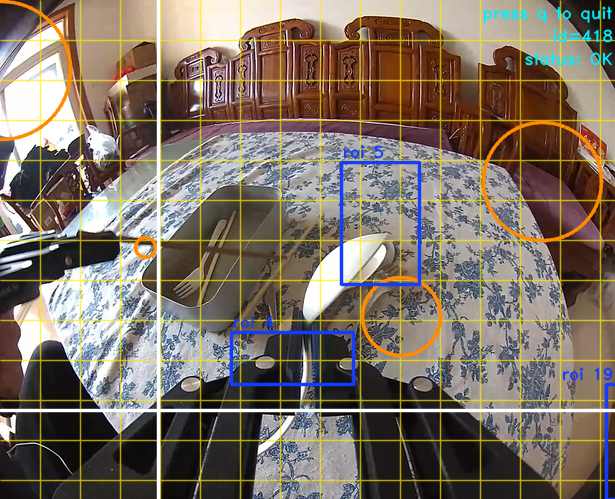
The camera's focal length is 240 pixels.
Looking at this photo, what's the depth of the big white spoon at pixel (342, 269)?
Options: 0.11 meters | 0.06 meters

0.11 meters

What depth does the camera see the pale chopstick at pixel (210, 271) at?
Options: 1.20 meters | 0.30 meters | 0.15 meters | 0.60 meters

0.30 meters

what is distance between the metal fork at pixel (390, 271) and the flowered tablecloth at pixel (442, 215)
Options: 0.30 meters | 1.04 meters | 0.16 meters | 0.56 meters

0.16 meters

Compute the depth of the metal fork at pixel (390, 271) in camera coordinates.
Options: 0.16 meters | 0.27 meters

0.27 meters

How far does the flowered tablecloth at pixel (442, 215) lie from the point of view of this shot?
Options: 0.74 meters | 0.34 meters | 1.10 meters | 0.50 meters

0.34 meters

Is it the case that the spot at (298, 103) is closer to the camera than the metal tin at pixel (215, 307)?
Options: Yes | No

No

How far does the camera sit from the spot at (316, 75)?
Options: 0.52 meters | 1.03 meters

1.03 meters

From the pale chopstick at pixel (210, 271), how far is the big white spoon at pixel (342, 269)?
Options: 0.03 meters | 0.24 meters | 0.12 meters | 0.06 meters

0.24 meters

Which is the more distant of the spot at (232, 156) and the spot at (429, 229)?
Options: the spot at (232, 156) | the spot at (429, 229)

the spot at (232, 156)

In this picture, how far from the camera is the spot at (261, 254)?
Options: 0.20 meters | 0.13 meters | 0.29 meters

0.29 meters

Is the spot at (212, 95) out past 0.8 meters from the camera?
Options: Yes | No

Yes

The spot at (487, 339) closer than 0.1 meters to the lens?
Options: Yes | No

No

